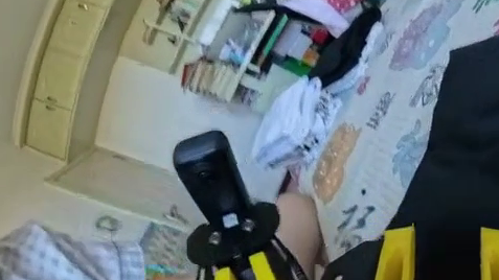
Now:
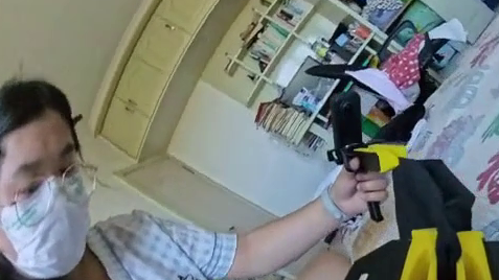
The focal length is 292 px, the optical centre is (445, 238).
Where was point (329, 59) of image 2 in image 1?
[255, 3]
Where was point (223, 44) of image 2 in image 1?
[139, 12]
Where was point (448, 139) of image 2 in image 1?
[421, 28]
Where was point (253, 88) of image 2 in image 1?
[175, 52]
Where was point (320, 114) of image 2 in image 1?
[251, 64]
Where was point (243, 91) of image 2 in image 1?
[164, 58]
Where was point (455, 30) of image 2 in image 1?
out of view
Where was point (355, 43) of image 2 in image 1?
out of view
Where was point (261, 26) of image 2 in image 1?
out of view
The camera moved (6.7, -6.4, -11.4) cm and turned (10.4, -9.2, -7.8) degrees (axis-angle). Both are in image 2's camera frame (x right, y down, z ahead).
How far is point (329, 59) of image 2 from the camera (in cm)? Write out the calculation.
Match in image 1: (255, 3)
Lens distortion: too large to triangulate
Estimated depth ≈ 208.9 cm
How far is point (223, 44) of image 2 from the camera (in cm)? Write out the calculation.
Match in image 1: (139, 12)
Lens distortion: too large to triangulate
Estimated depth ≈ 182.3 cm
